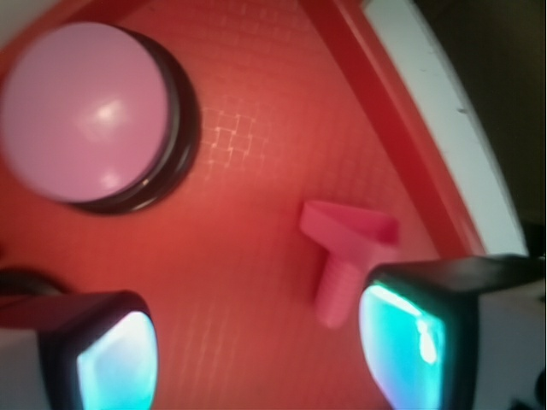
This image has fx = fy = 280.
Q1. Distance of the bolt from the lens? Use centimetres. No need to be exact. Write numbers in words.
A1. eleven centimetres

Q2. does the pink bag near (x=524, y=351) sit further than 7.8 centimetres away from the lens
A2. no pink bag visible

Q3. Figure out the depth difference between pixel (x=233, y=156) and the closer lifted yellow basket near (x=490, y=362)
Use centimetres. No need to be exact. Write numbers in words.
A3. no lifted yellow basket in view

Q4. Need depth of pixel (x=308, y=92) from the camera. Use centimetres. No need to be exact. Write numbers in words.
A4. thirteen centimetres

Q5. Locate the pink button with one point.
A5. (x=85, y=112)

